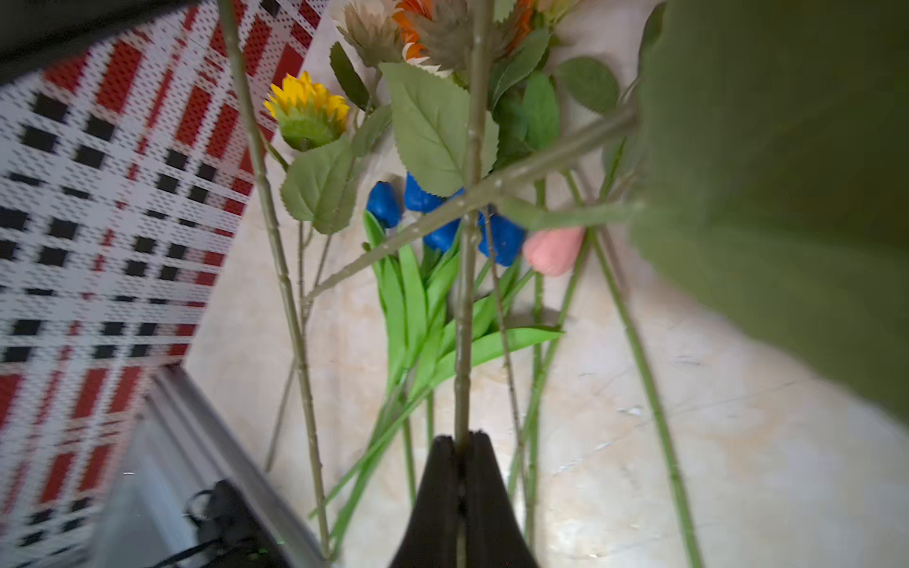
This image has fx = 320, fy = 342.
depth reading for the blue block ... Not in this picture
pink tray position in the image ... Not in this picture
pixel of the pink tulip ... 553,250
